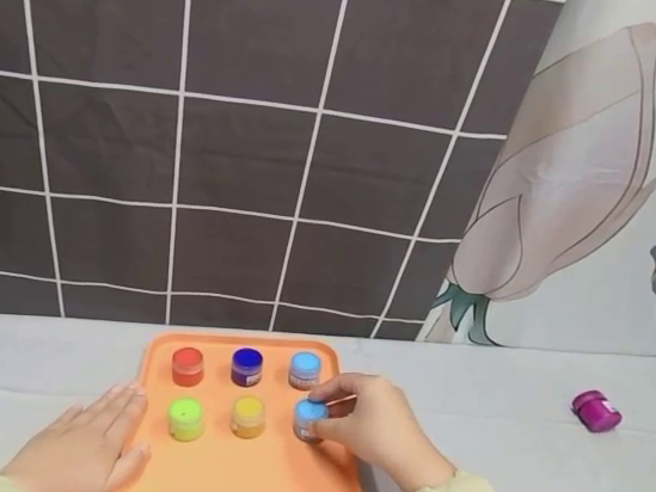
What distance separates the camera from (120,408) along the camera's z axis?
0.508 metres

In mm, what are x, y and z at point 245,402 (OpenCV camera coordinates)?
(-80, 169, 530)

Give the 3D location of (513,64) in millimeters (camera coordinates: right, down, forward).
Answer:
(155, -171, 512)

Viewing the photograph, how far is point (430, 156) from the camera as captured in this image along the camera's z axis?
55.1cm

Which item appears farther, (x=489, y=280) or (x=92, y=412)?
(x=489, y=280)

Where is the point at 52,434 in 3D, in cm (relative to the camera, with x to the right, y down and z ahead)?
(-23.6, 17.9, 44.7)

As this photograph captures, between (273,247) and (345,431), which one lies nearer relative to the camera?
(345,431)

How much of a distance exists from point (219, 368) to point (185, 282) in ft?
0.374

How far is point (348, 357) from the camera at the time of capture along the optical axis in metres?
0.658

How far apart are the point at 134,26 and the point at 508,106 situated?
33.5 cm

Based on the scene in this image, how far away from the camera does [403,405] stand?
0.468 m

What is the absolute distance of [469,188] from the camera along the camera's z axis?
0.580 metres

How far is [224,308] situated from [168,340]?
7.7 centimetres

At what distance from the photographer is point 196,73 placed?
0.491 metres

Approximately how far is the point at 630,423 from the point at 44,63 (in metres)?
0.708

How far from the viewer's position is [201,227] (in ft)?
1.911

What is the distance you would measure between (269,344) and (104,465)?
0.248 meters

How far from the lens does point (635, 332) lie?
28.17 inches

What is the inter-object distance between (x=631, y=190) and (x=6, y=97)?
0.609 metres

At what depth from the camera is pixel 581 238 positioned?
0.638 meters
